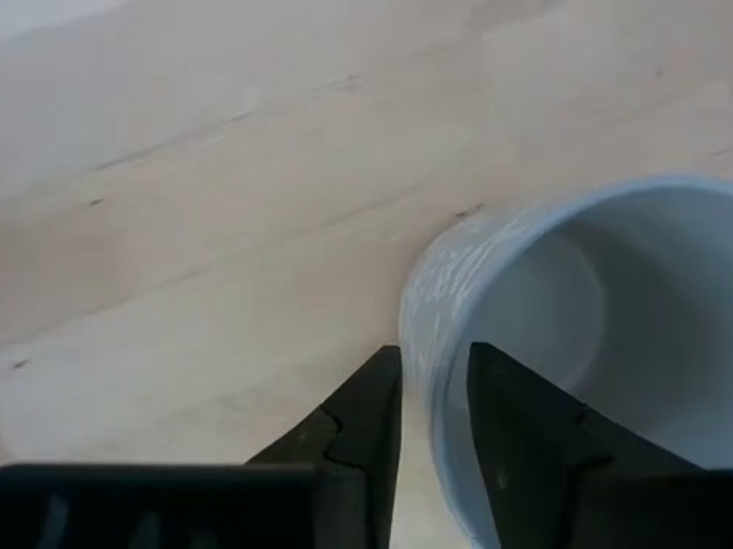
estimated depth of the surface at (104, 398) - 0.19m
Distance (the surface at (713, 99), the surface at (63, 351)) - 0.27m
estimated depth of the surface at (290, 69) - 0.18m
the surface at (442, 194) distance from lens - 0.19m
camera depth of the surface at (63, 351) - 0.18m
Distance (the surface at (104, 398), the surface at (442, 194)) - 0.15m
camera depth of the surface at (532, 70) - 0.19m
